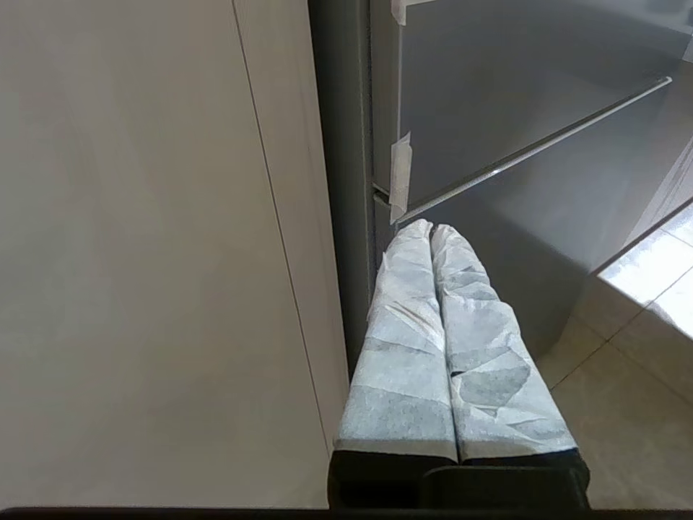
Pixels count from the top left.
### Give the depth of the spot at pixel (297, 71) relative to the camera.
The spot at pixel (297, 71) sits about 44.4 centimetres away.

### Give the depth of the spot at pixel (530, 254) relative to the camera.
The spot at pixel (530, 254) sits about 79.9 centimetres away.

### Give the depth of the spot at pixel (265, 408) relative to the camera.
The spot at pixel (265, 408) sits about 74.5 centimetres away.

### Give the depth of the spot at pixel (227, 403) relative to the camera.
The spot at pixel (227, 403) sits about 67.7 centimetres away.

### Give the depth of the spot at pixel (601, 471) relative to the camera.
The spot at pixel (601, 471) sits about 103.8 centimetres away.

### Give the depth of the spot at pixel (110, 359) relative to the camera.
The spot at pixel (110, 359) sits about 51.2 centimetres away.

